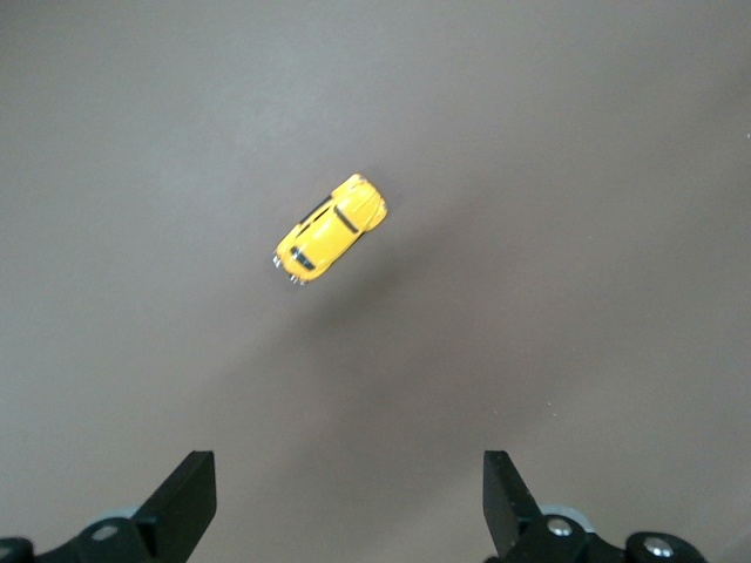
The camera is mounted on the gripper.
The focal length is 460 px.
[request] Give me a length estimate for the small yellow car @ (353, 210). Reply in plain English.
[reply] Best guess, 107 millimetres.
[request] is the small yellow car @ (353, 210) thinner than 26 millimetres across
Reply YES or NO.
[reply] NO.
